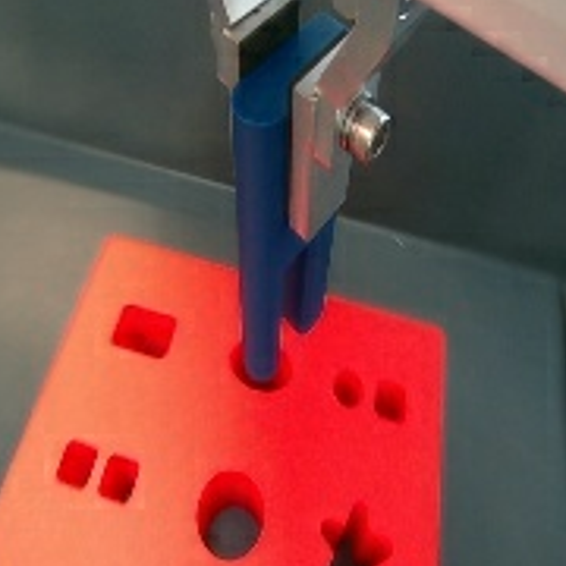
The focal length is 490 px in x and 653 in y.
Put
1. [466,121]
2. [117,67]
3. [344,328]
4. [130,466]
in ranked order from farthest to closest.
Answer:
[117,67], [466,121], [344,328], [130,466]

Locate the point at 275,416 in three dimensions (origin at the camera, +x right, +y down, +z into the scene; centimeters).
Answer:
(-0.5, 5.8, 28.2)

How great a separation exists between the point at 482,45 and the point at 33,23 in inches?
13.38

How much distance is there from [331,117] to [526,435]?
0.968 feet

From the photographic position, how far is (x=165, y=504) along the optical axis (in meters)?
0.255

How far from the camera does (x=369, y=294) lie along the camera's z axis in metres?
0.384

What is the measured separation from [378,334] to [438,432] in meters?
0.056

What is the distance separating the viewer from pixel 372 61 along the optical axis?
10.3 cm

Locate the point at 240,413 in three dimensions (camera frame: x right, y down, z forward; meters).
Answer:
(-0.024, 0.056, 0.281)

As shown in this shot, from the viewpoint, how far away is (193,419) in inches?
10.91

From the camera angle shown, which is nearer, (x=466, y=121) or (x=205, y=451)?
(x=205, y=451)

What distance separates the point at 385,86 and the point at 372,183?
0.198 ft

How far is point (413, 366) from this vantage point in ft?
0.994

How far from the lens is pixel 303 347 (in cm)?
30.3

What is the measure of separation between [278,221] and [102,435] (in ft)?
0.580

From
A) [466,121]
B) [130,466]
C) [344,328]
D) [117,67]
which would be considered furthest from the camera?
[117,67]

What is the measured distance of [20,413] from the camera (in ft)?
1.056

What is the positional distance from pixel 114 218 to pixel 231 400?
184mm

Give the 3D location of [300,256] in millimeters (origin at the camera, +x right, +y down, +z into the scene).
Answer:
(6, -7, 182)

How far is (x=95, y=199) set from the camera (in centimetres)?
40.8

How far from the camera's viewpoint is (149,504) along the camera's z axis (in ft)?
0.835

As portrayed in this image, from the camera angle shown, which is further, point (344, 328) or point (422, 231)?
point (422, 231)
